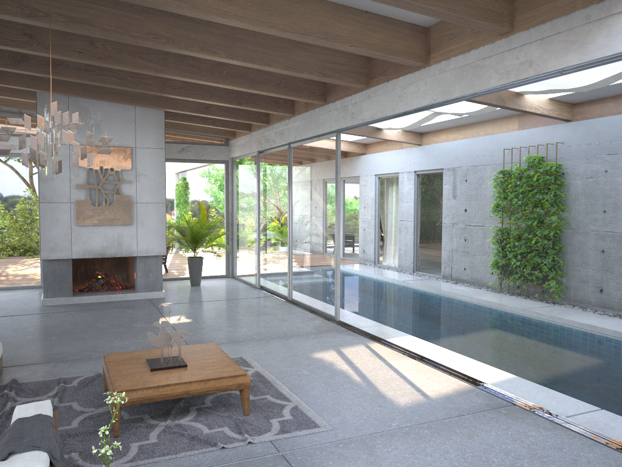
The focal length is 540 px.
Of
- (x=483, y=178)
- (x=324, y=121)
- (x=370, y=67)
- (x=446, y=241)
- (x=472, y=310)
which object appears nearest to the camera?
(x=370, y=67)

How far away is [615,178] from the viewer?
8271 millimetres

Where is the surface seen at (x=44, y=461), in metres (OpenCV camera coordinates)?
(-1.25, 1.07, 2.53)

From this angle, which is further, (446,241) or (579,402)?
(446,241)

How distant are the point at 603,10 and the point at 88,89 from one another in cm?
737

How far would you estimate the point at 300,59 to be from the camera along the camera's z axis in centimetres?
620

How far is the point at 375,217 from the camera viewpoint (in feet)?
48.5

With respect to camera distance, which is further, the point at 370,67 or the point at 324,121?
the point at 324,121

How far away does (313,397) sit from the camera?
4.76 m

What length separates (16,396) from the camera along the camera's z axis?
15.6 ft

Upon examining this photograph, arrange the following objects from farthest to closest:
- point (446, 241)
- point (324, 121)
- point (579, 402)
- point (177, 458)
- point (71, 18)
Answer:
point (446, 241)
point (324, 121)
point (71, 18)
point (579, 402)
point (177, 458)

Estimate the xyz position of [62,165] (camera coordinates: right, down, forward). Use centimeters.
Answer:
(-414, -114, 898)

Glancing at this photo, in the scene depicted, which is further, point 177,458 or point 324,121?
point 324,121

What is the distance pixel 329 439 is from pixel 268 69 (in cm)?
408

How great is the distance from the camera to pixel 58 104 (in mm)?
8906

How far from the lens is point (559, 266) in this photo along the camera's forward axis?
9.24m

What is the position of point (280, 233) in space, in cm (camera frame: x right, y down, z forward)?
(-55, -1, 984)

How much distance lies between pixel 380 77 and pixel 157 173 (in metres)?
4.91

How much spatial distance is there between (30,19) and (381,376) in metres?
4.80

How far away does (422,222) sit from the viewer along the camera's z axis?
12.9m

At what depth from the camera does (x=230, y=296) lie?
9917 millimetres

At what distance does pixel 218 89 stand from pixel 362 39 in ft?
11.7

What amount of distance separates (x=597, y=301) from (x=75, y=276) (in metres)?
9.73
